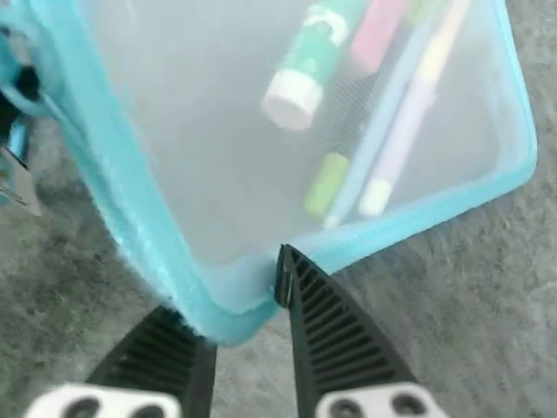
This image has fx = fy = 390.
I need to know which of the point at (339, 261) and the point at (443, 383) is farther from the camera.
The point at (443, 383) lies farther out.
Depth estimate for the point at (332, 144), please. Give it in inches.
The camera is 7.0 inches from the point at (332, 144).
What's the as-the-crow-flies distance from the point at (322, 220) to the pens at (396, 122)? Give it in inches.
Somewhere around 2.5 inches.
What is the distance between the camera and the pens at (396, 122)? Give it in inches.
Its depth is about 7.5 inches.
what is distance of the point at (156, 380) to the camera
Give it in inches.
3.2 inches.
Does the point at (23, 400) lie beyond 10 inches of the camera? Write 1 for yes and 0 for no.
0
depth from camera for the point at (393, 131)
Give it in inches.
Its depth is about 7.4 inches.
